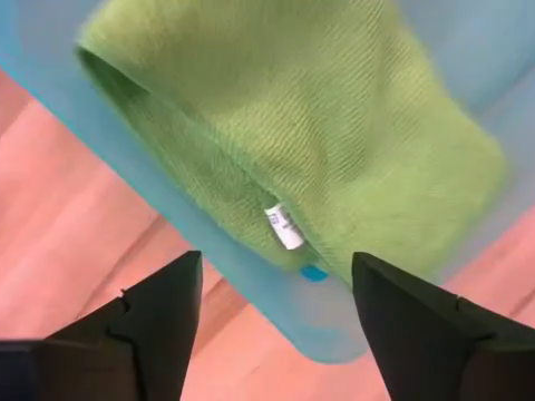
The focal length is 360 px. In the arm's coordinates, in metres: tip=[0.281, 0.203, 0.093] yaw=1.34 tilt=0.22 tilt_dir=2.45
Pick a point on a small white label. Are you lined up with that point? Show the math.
Small white label: pixel (283, 226)
Spot straight below the gripper: (259, 234)
Offset right in the picture ~ 0.009 m
Offset up in the picture ~ 0.004 m
Picture right, in the arm's axes = (cos(yaw), sin(yaw)) = (cos(1.34), sin(1.34)) = (0.229, 0.973)
Picture up, in the arm's axes = (-sin(yaw), cos(yaw)) = (-0.973, 0.229)
Move = offset right * picture right + offset up * picture up = 0.009 * (0.229, 0.973) + 0.004 * (-0.973, 0.229) = (-0.002, 0.010) m
New position = tip + move = (0.281, 0.203) + (-0.002, 0.010) = (0.279, 0.213) m
Distance to move = sqrt((-0.002)**2 + 0.010**2) = 0.010 m
Lined up (within 0.02 m)? 0.010 < 0.02, so yes
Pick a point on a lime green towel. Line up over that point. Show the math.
Lime green towel: pixel (331, 146)
Spot straight below the gripper: (259, 234)
Offset right in the picture ~ 0.028 m
Offset up in the picture ~ 0.036 m
Picture right, in the arm's axes = (cos(yaw), sin(yaw)) = (cos(1.34), sin(1.34)) = (0.229, 0.973)
Picture up, in the arm's axes = (-sin(yaw), cos(yaw)) = (-0.973, 0.229)
Move = offset right * picture right + offset up * picture up = 0.028 * (0.229, 0.973) + 0.036 * (-0.973, 0.229) = (-0.029, 0.035) m
New position = tip + move = (0.281, 0.203) + (-0.029, 0.035) = (0.252, 0.238) m
Distance to move = sqrt((-0.029)**2 + 0.035**2) = 0.045 m
Already lined up (within 0.02 m)? 0.045 >= 0.02, so no
